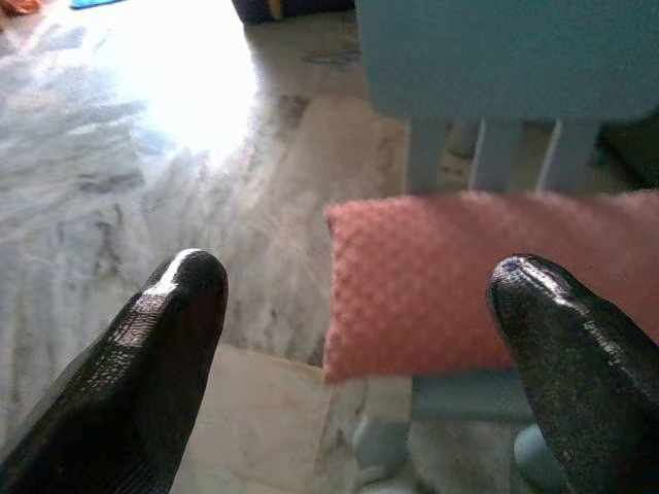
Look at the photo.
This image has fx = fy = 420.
deeper of the point at (417, 402) and the point at (363, 431) - The point at (363, 431).
nearer the camera, the point at (471, 408) or the point at (39, 336) - The point at (471, 408).
estimated depth of the point at (122, 251) - 101.9 centimeters.
measured distance the point at (417, 402) to the point at (92, 269) - 85.7 centimeters.
